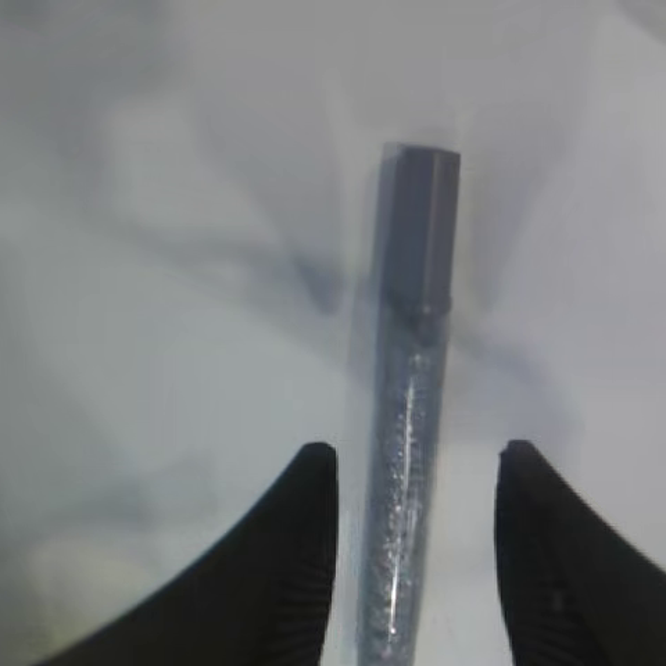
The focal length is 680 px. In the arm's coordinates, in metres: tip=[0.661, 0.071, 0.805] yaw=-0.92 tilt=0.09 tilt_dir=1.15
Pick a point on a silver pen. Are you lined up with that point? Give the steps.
Silver pen: at (411, 459)
Where the gripper would land: (421, 416)
Gap right in the image: about -0.002 m
Gap up in the image: about -0.011 m
Image right, in the arm's axes = (cos(yaw), sin(yaw)) = (cos(-0.92), sin(-0.92)) = (0.606, -0.796)
Image up, in the arm's axes = (-sin(yaw), cos(yaw)) = (0.796, 0.606)
Move = gap right * image right + gap up * image up = -0.002 * (0.606, -0.796) + (-0.011) * (0.796, 0.606) = (-0.010, -0.005) m
New position = tip + move = (0.661, 0.071) + (-0.010, -0.005) = (0.651, 0.066) m
Distance to move = sqrt((-0.010)^2 + (-0.005)^2) = 0.011 m
Lined up (within 0.02 m)? 0.011 < 0.02, so yes
